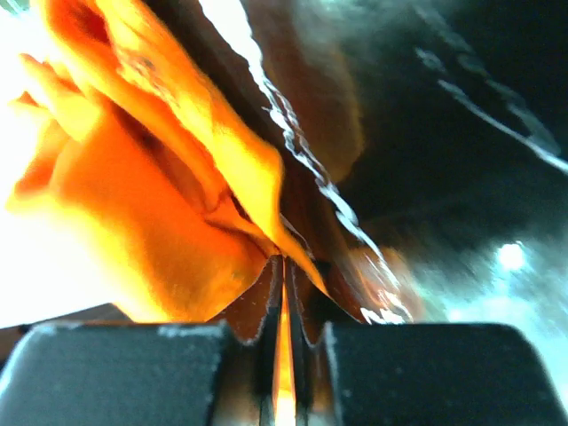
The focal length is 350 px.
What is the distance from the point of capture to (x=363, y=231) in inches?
3.64

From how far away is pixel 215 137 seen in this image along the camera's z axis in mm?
95

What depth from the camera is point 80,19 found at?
0.098 m

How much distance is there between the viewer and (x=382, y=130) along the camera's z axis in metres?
0.059

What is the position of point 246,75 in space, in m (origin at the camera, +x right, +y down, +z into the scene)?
(-0.009, -0.030, 0.074)

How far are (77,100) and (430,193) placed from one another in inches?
4.92

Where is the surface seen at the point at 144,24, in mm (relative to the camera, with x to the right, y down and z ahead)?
(-34, -46, 82)

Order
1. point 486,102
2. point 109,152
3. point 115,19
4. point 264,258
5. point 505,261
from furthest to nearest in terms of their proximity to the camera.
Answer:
point 264,258 → point 109,152 → point 115,19 → point 505,261 → point 486,102

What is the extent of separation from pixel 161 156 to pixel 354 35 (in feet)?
0.311

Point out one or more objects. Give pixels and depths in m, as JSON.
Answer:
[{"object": "orange cloth", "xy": [134, 222], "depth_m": 0.121}]

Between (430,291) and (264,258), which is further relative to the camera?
(264,258)

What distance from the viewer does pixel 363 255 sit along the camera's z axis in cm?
10.4

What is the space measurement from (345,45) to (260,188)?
0.056 metres

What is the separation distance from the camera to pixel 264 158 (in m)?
0.093

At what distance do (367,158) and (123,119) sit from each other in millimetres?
93

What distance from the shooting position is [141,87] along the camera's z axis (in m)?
0.102

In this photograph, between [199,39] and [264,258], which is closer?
[199,39]

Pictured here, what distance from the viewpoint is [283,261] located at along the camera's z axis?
0.446ft
